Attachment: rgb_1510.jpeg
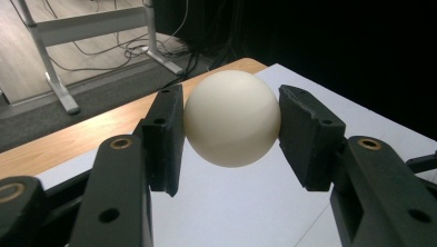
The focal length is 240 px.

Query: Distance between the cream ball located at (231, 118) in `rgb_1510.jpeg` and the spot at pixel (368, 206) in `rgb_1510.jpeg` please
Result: Around 0.054m
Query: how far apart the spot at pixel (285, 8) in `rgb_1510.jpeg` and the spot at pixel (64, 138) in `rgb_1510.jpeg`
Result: Around 1.341m
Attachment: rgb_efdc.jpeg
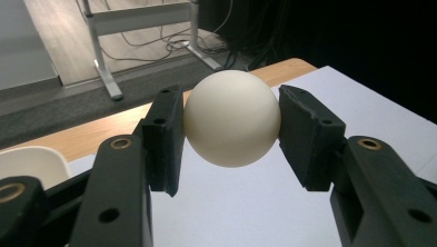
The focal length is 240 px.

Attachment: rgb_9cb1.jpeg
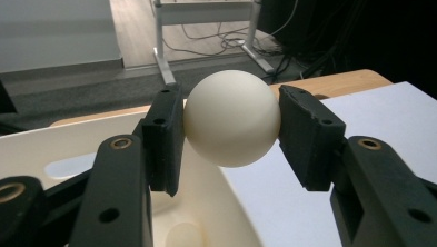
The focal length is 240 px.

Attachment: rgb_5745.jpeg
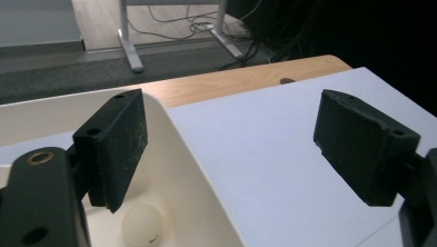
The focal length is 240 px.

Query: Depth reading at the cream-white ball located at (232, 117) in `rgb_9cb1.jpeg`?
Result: Around 0.098m
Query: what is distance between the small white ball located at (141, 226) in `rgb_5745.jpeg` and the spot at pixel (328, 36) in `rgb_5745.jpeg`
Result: Around 1.673m
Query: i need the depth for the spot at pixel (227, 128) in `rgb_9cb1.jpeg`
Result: Around 0.098m
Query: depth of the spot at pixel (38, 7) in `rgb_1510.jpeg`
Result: Around 2.678m
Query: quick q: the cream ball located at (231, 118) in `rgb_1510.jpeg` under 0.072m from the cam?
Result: No
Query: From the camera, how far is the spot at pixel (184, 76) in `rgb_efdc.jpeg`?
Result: Around 1.880m
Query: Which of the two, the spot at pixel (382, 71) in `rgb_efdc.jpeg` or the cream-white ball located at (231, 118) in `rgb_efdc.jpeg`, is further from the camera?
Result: The spot at pixel (382, 71) in `rgb_efdc.jpeg`
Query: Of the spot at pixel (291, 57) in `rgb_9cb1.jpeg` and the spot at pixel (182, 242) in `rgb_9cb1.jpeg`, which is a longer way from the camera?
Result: The spot at pixel (291, 57) in `rgb_9cb1.jpeg`
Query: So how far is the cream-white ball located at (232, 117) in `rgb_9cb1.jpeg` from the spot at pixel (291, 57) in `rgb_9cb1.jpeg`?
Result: Around 2.222m
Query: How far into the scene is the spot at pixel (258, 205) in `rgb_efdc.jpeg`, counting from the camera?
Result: Around 0.327m
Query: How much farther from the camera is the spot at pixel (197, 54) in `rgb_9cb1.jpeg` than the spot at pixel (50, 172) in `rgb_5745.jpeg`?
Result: 2.002m
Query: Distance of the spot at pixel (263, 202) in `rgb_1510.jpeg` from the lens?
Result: Around 0.334m
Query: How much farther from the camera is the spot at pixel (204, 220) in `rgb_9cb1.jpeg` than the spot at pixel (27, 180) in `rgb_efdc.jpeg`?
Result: 0.181m
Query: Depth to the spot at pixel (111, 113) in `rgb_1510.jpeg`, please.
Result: Around 0.485m
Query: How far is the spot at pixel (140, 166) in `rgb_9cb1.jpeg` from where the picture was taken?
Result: Around 0.067m
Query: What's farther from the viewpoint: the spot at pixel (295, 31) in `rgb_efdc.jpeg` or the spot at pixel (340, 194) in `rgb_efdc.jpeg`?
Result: The spot at pixel (295, 31) in `rgb_efdc.jpeg`
